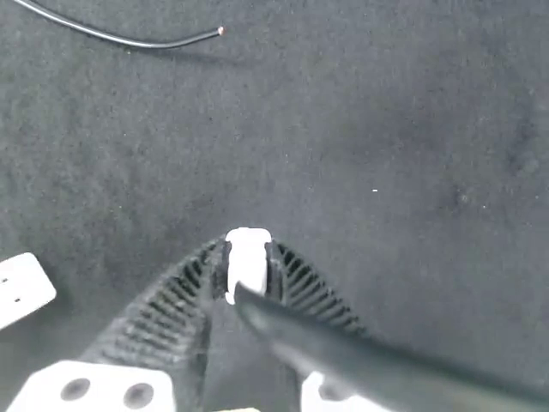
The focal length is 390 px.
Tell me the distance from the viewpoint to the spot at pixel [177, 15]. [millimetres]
207 millimetres
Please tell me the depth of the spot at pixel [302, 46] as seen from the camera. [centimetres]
21.0 centimetres
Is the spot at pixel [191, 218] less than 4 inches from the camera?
no
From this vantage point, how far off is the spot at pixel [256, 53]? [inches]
8.3 inches
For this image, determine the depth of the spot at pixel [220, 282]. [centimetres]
11.1 centimetres
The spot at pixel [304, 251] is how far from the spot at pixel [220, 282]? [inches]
4.5 inches
